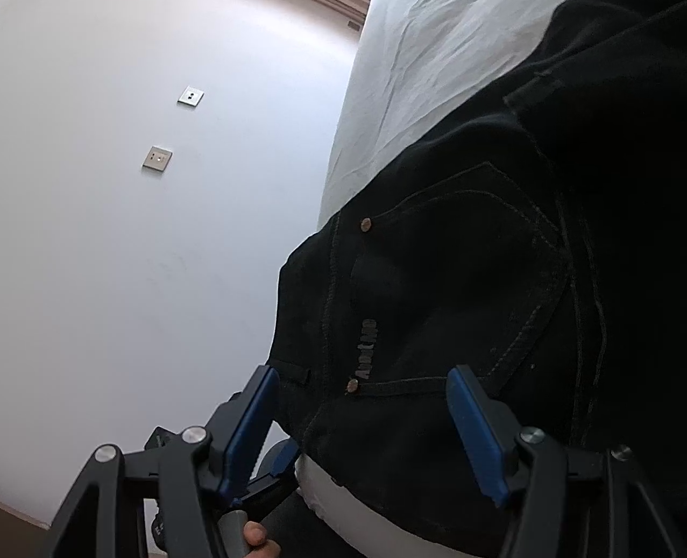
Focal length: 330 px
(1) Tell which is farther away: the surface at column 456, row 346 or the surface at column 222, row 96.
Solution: surface at column 222, row 96
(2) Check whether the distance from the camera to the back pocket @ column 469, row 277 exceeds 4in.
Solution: yes
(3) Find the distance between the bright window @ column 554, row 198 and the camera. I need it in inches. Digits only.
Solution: bright window not found
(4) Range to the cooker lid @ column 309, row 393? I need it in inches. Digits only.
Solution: no cooker lid in view
